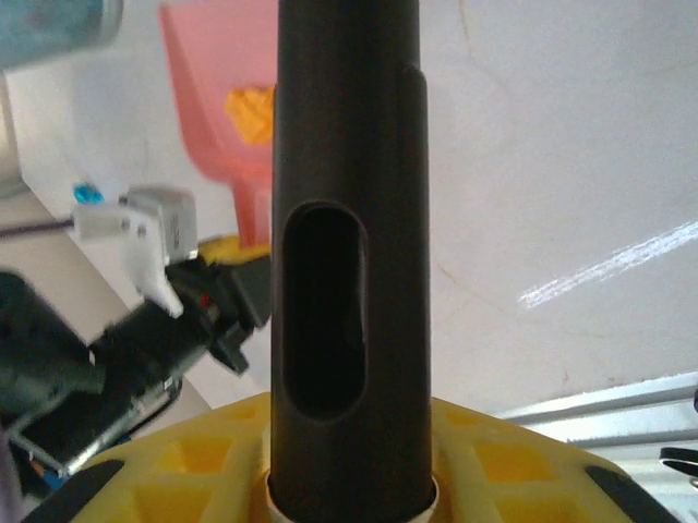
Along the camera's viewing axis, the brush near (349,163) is 52 millimeters out.
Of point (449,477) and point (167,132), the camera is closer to point (449,477).
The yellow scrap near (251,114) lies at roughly 321 millimeters from the camera.
